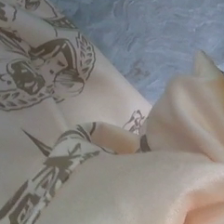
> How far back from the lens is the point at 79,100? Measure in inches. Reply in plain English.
From where the picture was taken, the point at 79,100 is about 9.4 in away.
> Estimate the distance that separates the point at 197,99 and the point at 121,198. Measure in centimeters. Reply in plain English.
The Euclidean distance from the point at 197,99 to the point at 121,198 measures 3.1 cm.
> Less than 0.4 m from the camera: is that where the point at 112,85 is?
yes
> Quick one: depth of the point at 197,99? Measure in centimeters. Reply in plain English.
Seen from the camera, the point at 197,99 lies at a depth of 9.0 cm.
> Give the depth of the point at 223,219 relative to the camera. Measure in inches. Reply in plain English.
The distance between the lens and the point at 223,219 is 3.0 in.
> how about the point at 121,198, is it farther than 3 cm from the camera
yes
